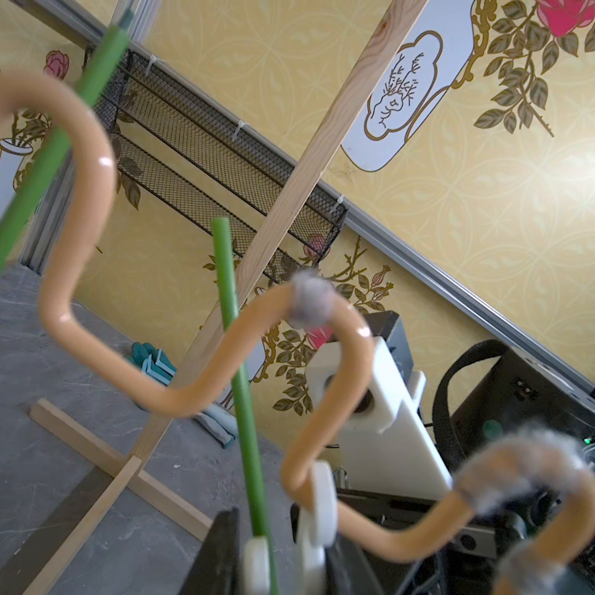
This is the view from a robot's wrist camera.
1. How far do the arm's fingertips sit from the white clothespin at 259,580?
Roughly 0.9 in.
